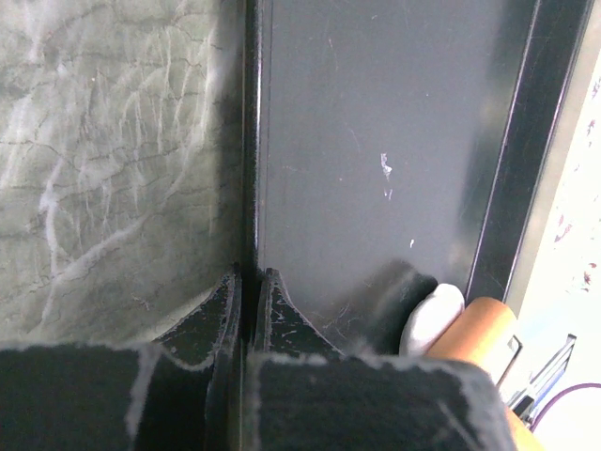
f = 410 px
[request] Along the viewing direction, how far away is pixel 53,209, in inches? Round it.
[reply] 4 in
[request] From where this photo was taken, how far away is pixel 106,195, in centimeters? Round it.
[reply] 11 cm
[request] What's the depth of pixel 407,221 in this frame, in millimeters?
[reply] 229 mm
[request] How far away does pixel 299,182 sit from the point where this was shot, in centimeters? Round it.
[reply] 16 cm
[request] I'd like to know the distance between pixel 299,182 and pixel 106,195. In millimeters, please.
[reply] 75 mm
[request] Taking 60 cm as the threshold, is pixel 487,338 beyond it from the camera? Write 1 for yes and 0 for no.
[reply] 0
